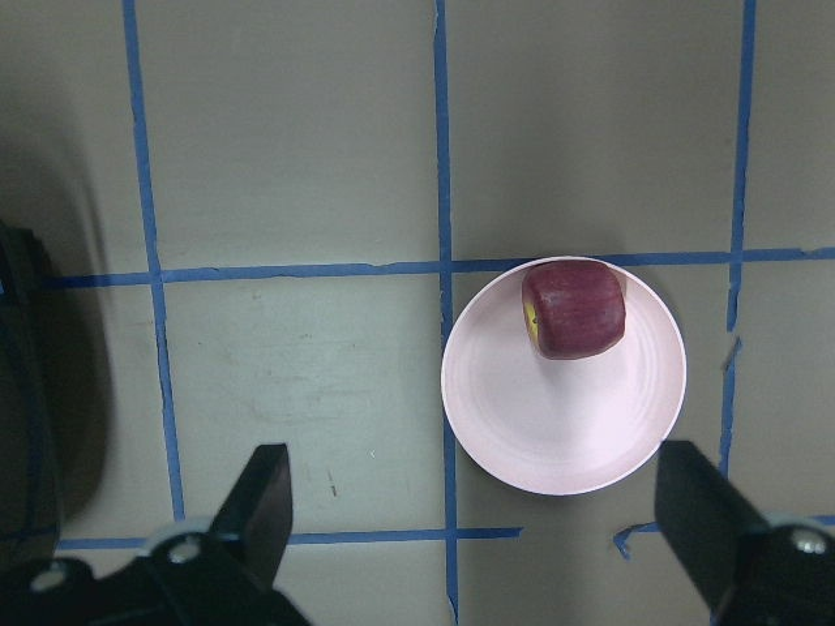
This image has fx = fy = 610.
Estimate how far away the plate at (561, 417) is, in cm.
49.8
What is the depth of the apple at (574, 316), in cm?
45.0
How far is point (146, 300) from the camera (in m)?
0.51
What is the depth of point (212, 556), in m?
0.10
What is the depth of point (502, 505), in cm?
54.0
